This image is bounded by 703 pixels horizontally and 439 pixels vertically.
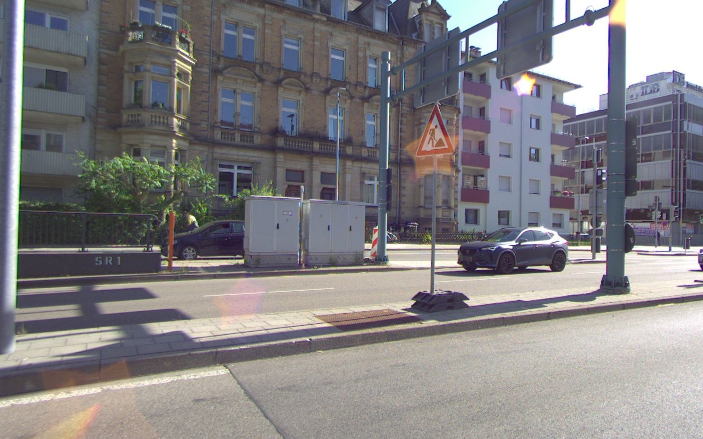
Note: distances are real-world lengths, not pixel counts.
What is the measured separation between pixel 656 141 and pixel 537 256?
4841 cm

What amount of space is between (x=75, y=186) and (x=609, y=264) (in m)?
21.8

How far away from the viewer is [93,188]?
2085 centimetres

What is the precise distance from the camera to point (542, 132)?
40144 mm

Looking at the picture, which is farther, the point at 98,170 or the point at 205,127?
the point at 205,127

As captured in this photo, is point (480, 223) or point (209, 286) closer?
point (209, 286)

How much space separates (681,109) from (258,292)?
59.2 meters

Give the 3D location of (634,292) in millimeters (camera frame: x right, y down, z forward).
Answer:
(5483, 1354, 8688)

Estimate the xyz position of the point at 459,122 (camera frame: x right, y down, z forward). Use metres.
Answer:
(8.52, -7.31, 35.36)

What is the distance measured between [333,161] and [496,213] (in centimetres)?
1568

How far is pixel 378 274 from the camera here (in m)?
13.4

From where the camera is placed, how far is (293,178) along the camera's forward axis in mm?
29006

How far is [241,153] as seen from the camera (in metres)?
27.0

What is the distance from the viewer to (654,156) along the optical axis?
174 feet

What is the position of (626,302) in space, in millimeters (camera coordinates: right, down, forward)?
(4899, 1415, 7976)

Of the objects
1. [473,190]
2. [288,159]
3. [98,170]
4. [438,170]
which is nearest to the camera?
[98,170]

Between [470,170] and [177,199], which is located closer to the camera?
[177,199]

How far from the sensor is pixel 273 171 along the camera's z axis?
91.3ft

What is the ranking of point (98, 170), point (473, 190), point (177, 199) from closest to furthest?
point (98, 170) → point (177, 199) → point (473, 190)

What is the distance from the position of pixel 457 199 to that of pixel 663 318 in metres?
28.9

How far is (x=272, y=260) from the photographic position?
1448 centimetres

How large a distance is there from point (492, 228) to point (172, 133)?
1005 inches

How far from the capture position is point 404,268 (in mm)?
15643
